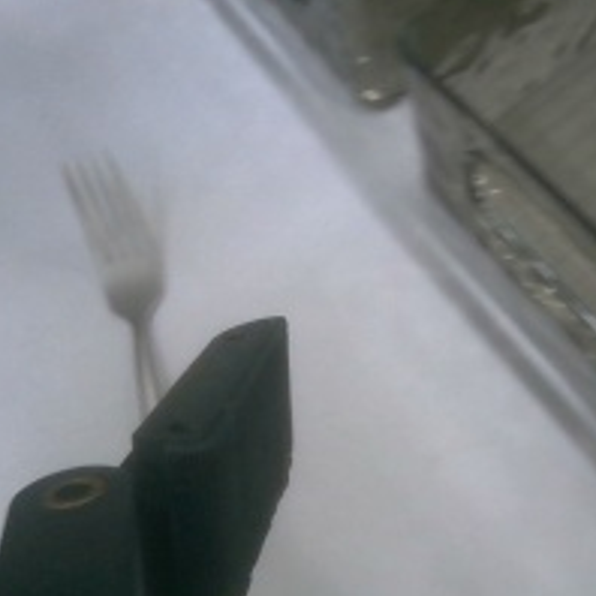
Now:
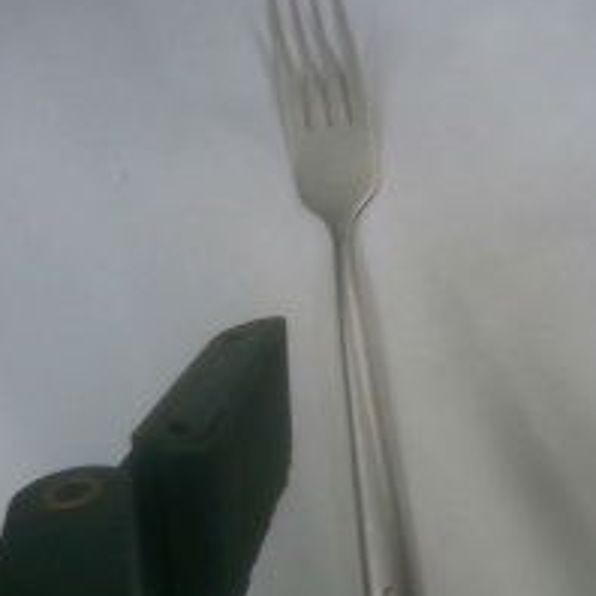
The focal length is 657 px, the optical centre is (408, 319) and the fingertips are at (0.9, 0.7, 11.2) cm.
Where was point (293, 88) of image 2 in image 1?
[95, 236]
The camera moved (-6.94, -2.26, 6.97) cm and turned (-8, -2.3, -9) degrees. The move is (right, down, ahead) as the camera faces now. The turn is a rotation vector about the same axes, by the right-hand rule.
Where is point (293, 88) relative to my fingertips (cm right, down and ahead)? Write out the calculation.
In image 1: (95, 236)
Lens distortion: small
Without the rotation = (95, 236) rotated by (8, 2.3, 9) degrees = (141, 96)
Disparity in x = 141 − 293 = -152 px
Pixels from centre = 141 − 408 = -267 px
Depth = (focal length × move right − pixels from centre × move ahead) / disparity = (657 × (-6.94) − (-267) × 6.97) / (-152) = (-4559.58 − (-1860.99)) / (-152) = -2698.59 / (-152) = 17.8 cm
Right of the camera = (x − centre x) × depth / focal length = (293 − 408) × 17.8 / 657 = -3.1 cm
Down from the camera = (y − centre y) × depth / focal length = (88 − 319) × 17.8 / 657 = -6.3 cm
From the fingertips = (right, down, depth) − fingertips = (-3.1, -6.3, 17.8) − (0.9, 0.7, 11.2) = (-4.0, -7.0, 6.6) cm
Between the fingers? no
